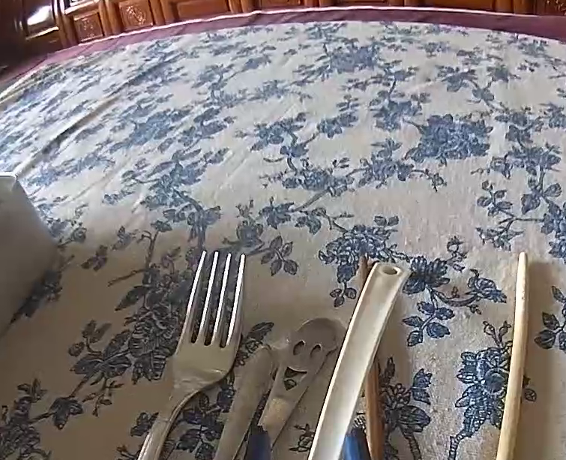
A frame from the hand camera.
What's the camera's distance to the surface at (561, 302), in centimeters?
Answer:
17.0 centimeters
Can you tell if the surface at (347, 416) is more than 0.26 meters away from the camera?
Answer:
no
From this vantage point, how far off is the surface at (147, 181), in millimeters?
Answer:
299 millimeters
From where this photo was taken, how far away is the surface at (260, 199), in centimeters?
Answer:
25.8 centimeters
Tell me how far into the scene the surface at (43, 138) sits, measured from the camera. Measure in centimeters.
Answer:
42.6 centimeters
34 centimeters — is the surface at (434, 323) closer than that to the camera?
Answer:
yes
